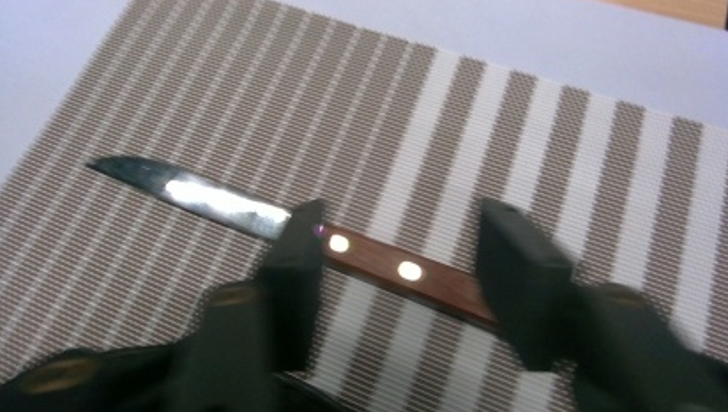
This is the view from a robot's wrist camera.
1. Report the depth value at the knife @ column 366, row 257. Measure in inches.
Maybe 5.3 inches.
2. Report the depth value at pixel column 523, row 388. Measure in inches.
Maybe 5.1 inches.
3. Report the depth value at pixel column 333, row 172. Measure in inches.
Maybe 6.2 inches.
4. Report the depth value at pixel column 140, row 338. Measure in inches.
Maybe 5.5 inches.
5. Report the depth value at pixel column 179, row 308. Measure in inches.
Maybe 5.6 inches.
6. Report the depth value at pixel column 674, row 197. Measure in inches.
Maybe 5.8 inches.
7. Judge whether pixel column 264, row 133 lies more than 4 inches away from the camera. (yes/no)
yes
